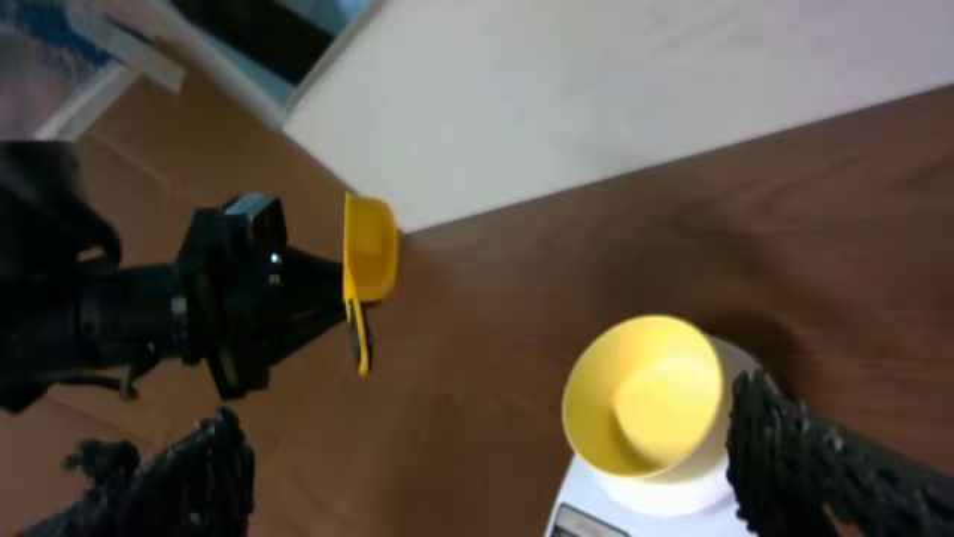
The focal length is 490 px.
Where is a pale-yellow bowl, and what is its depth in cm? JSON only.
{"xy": [644, 385], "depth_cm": 37.8}
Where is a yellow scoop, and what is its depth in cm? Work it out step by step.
Pixel: (368, 217)
Opposite edges: (344, 284), (393, 286)
Apparent size = sqrt((393 - 344)^2 + (286 - 284)^2) = 49 px
Real size: about 2.8 cm
Distance from the camera = focal length * real size / apparent size = 490 * 2.8 / 49 = 28.0 cm
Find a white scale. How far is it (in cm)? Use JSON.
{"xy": [607, 506], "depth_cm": 36.3}
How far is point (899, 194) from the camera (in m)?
0.370
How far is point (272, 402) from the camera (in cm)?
95.1
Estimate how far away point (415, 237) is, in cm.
108.1
